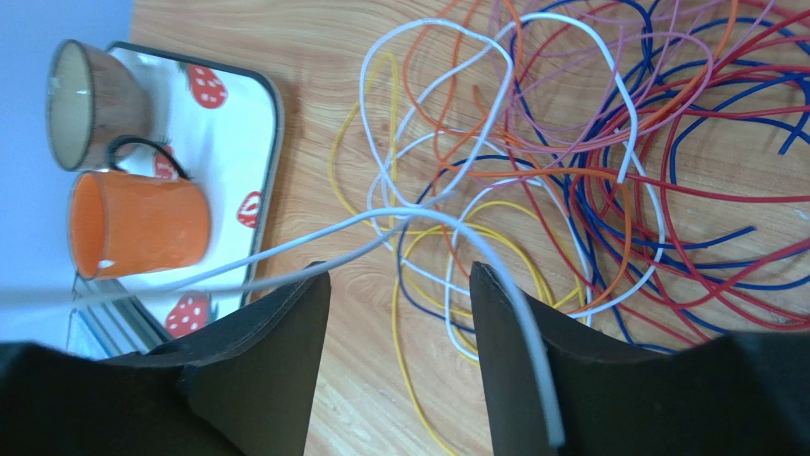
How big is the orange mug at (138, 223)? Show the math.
Real size ~ 11.3 cm
Opposite edges: (125, 136), (146, 271)
Size in pixels = sqrt((146 - 125)**2 + (271 - 136)**2) = 137 px
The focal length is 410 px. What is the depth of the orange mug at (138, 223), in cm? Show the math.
Distance = focal length * real size / size in pixels = 410 * 11.3 / 137 = 33.8 cm
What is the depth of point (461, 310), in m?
0.232
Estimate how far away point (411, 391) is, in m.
0.252
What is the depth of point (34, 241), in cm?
54.2
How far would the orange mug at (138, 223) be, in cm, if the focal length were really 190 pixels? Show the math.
Distance = focal length * real size / size in pixels = 190 * 11.3 / 137 = 15.7 cm
